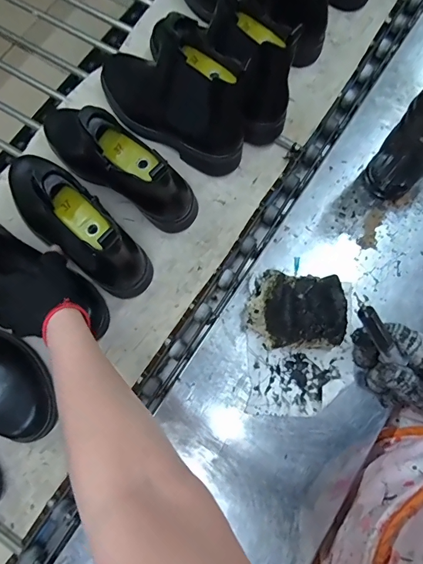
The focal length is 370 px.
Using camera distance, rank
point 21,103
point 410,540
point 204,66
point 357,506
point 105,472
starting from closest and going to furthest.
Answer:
1. point 105,472
2. point 410,540
3. point 357,506
4. point 204,66
5. point 21,103

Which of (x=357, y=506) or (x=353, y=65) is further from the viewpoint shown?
(x=353, y=65)

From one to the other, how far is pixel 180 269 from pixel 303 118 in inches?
11.77

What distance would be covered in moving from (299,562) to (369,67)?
2.264 feet

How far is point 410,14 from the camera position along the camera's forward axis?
64.0 centimetres

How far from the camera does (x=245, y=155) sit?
21.96 inches

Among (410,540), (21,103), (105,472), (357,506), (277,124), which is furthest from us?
(21,103)

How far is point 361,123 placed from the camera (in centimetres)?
53.7

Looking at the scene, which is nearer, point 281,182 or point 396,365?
point 396,365

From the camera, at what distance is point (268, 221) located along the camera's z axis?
21.30 inches

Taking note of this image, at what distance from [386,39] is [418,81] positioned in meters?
0.106

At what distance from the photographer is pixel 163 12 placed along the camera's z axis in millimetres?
614

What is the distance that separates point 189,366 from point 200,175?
0.273 metres

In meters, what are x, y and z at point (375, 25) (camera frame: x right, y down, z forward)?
(0.266, -0.415, 0.604)

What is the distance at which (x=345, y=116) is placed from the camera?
23.02 inches

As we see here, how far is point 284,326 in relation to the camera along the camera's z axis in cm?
37.9

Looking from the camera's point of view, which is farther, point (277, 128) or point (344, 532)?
point (277, 128)

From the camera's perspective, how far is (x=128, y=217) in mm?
537

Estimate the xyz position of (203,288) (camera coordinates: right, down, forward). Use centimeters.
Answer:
(-1.1, 0.9, 51.2)

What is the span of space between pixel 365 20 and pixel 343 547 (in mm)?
735

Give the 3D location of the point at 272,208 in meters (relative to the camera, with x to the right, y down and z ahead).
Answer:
(0.087, -0.105, 0.534)

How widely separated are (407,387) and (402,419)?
3.78 inches

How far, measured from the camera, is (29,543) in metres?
0.438
